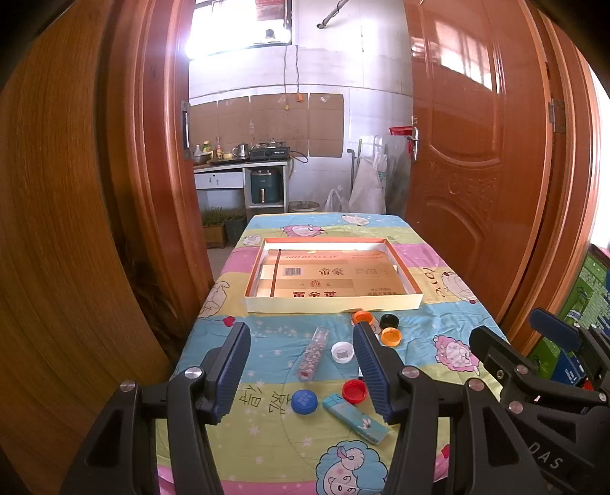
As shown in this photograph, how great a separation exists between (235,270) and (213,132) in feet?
6.93

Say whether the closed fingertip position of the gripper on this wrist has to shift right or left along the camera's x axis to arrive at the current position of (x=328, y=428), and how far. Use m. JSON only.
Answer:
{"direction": "right", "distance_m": 0.028}

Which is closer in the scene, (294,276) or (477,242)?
(294,276)

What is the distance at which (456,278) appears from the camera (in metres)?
0.46

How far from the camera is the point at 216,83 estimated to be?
1.68 metres

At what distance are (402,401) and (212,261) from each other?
1943 mm

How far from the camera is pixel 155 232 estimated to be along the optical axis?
268mm

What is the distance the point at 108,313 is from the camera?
174mm

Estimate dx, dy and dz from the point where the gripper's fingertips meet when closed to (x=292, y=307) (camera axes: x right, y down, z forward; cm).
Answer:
(-1.6, 3.0, 23.7)

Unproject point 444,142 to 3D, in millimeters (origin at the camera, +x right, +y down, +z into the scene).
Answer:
(601, -528, 757)

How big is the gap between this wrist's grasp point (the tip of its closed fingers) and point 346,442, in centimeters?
17.1

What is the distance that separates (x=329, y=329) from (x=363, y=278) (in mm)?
153

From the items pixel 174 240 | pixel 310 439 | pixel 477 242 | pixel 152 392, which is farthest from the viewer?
pixel 477 242

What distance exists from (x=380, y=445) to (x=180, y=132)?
19.25 inches

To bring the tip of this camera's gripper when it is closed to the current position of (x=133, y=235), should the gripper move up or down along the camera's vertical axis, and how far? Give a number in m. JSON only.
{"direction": "up", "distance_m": 0.076}

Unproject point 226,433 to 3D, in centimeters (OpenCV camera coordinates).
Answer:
(-8.4, 18.3, 19.8)

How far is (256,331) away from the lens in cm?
33.7

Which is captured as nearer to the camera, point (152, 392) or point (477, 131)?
point (152, 392)

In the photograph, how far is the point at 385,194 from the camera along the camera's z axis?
1746 mm

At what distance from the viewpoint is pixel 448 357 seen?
0.909 ft

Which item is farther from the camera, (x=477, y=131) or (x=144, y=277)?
(x=477, y=131)

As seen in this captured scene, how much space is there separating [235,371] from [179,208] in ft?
1.01

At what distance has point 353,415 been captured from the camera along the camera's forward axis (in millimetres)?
214

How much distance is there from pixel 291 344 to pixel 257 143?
217.4 cm

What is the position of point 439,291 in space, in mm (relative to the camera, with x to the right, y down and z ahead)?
(277, 50, 416)

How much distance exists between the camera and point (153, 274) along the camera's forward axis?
0.29 metres

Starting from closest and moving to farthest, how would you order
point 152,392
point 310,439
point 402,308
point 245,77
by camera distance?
point 152,392, point 310,439, point 402,308, point 245,77
